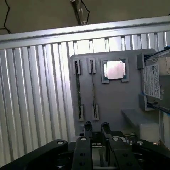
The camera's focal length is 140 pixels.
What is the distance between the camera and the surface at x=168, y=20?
Roughly 331 millimeters.
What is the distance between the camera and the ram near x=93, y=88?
Roughly 336 millimeters.
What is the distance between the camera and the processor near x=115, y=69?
Roughly 323 millimeters.
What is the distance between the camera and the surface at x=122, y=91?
Roughly 336 millimeters.
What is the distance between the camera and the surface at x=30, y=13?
Roughly 1208 millimeters.
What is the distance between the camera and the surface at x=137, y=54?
Roughly 332 millimeters.
